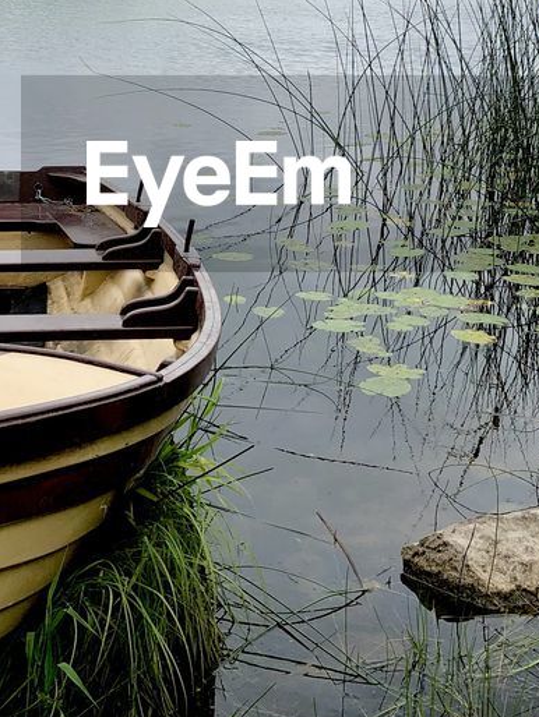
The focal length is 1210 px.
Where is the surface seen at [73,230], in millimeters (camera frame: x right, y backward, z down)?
(-812, -4973, -529)

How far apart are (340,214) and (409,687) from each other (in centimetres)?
467

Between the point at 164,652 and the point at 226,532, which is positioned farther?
the point at 226,532

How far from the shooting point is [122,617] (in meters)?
2.88

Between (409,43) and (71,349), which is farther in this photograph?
(409,43)

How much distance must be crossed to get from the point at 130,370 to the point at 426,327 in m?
2.86

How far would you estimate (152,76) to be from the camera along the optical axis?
13.4 metres

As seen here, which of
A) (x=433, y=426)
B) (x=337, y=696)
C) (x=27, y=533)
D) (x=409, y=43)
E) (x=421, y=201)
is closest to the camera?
(x=27, y=533)

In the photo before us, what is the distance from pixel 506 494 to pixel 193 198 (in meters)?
4.58

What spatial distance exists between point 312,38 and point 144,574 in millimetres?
14679

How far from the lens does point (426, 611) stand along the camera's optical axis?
335cm

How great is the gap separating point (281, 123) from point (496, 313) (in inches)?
234

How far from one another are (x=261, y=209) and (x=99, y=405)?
17.4ft

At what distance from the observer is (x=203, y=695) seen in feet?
9.88

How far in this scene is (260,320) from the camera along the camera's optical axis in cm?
555

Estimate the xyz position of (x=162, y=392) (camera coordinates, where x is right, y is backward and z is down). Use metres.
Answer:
(-0.24, -2.77, 0.07)

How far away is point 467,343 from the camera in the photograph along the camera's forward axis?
5.33 metres

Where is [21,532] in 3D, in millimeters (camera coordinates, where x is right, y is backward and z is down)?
(-501, -2510, 344)

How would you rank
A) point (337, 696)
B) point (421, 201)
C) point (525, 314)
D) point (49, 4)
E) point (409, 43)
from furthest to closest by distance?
1. point (49, 4)
2. point (409, 43)
3. point (421, 201)
4. point (525, 314)
5. point (337, 696)

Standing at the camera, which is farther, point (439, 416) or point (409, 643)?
point (439, 416)

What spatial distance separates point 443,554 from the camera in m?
3.44

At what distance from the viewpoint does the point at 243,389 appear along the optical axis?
4.84m

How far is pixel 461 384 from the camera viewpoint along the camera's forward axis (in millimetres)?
4934
